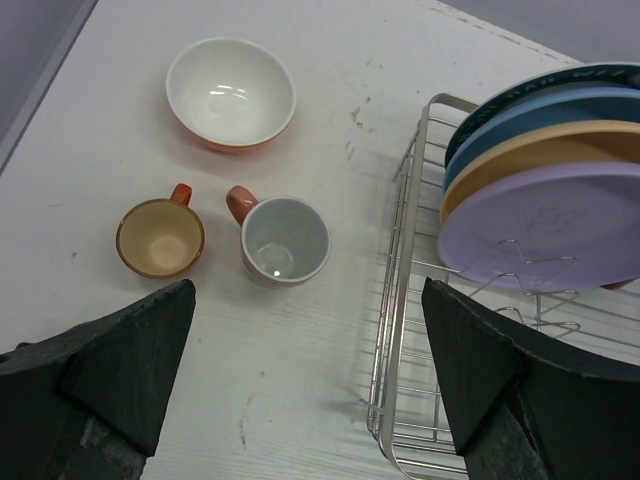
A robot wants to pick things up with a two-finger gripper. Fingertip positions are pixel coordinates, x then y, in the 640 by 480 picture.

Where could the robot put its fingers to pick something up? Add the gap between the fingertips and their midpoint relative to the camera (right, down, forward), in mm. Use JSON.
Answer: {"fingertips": [[231, 222], [329, 274]], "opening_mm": 90, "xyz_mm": [-37, 5, 318]}

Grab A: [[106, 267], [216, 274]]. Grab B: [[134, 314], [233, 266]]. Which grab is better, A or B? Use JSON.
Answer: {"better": "A", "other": "slips"}

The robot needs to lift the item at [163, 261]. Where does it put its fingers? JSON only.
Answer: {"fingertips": [[115, 271], [214, 229]]}

